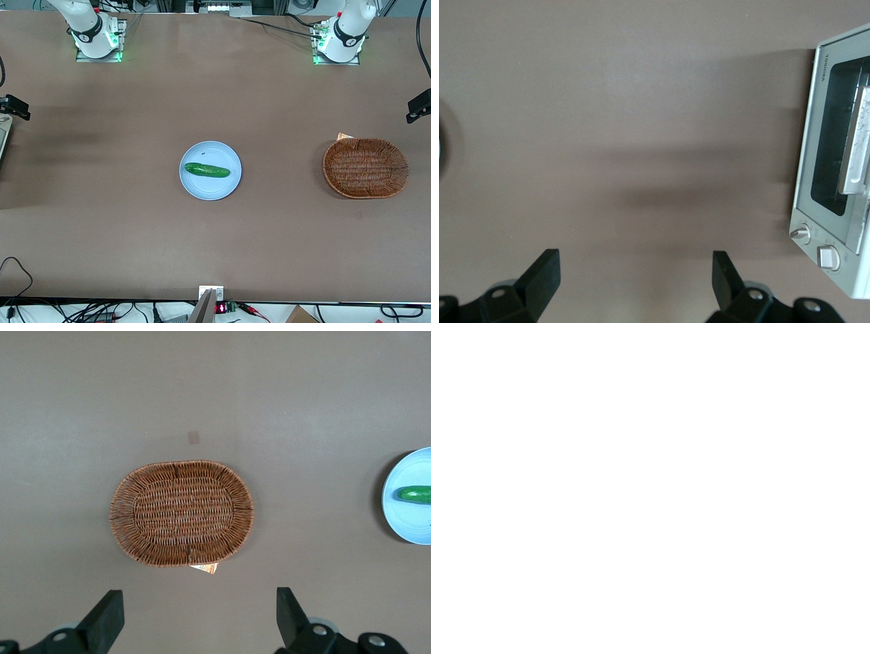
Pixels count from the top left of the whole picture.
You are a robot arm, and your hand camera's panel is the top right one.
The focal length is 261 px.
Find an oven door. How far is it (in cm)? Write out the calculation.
Location: (833, 134)
Edge pixels: (831, 234), (834, 42)
Size in the image = √((834 − 831)² + (234 − 42)²) = 192 px
True size ≈ 30.0 cm
Distance = focal length × true size / size in the image = 261 × 30.0 / 192 = 40.8 cm
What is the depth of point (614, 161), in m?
0.513
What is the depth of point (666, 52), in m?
0.472
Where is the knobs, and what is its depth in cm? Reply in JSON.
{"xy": [801, 233], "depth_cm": 45.3}
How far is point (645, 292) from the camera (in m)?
0.575
